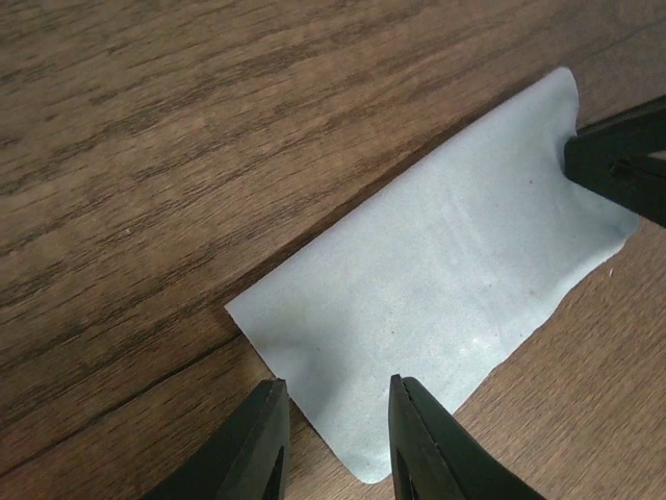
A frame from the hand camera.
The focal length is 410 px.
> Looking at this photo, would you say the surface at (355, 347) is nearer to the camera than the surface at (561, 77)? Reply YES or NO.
YES.
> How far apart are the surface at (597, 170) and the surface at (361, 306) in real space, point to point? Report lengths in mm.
90
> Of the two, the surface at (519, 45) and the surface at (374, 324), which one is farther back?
surface at (519, 45)
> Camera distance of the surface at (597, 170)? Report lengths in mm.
132
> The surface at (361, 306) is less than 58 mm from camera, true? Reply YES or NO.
NO.
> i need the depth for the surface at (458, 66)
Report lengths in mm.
134
